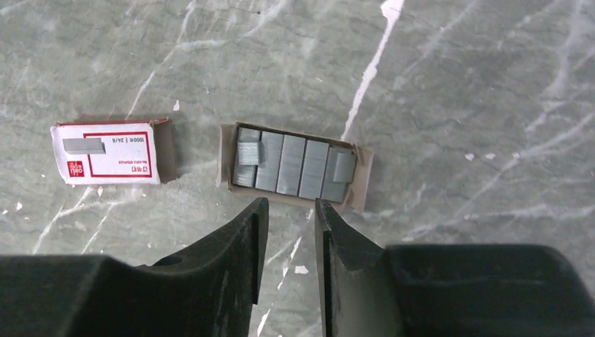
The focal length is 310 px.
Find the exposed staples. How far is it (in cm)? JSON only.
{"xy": [291, 167], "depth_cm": 17.8}
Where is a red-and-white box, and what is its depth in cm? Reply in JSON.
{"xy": [109, 153], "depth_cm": 18.0}
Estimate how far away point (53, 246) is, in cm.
21.9
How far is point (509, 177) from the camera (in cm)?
16.9
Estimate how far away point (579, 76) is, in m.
0.154
